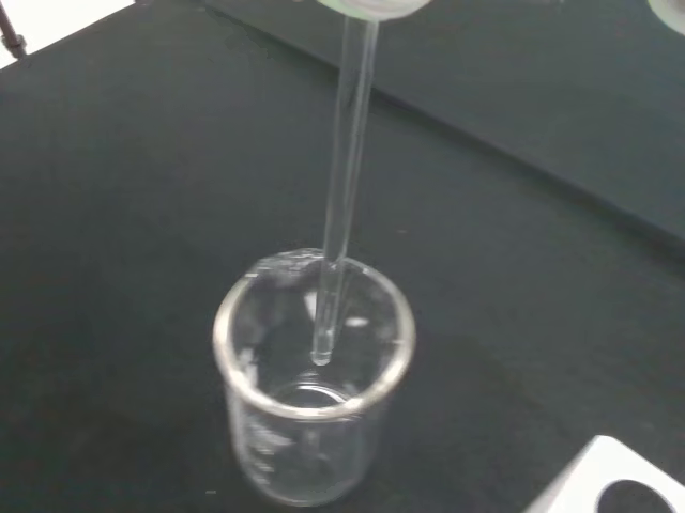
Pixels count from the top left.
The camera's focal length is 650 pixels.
1. What distance separates the spot at pixel [590, 203] from the camera?
Options: 598 mm | 420 mm
420 mm
2. What distance separates the spot at pixel [34, 426] from the camera?
Options: 297 mm | 206 mm | 142 mm
297 mm
3. What distance separates the spot at pixel [513, 417] from the camera?
Options: 541 mm | 319 mm
319 mm
4. What distance separates the spot at pixel [59, 219] from the camera?
Options: 247 mm | 572 mm | 376 mm
376 mm
5. What distance separates the spot at pixel [310, 190] from the camera?
Options: 1547 mm | 794 mm | 407 mm | 209 mm
407 mm
